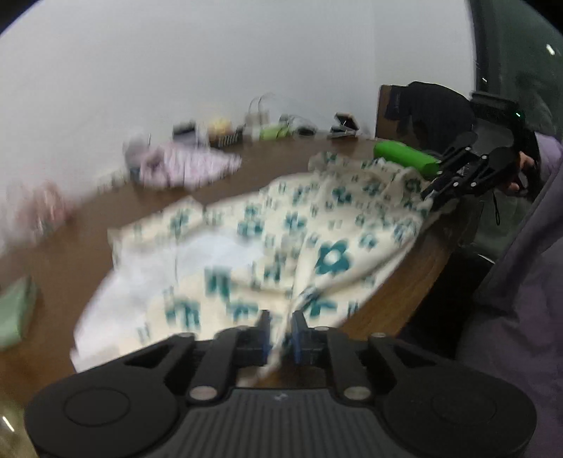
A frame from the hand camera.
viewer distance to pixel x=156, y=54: 54 centimeters
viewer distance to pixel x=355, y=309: 21 centimeters
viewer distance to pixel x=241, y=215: 33 centimeters
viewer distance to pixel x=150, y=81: 58 centimeters
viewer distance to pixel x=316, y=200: 34 centimeters
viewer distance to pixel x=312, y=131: 78 centimeters
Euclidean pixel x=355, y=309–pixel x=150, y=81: 79 centimeters
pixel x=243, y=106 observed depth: 79 centimeters
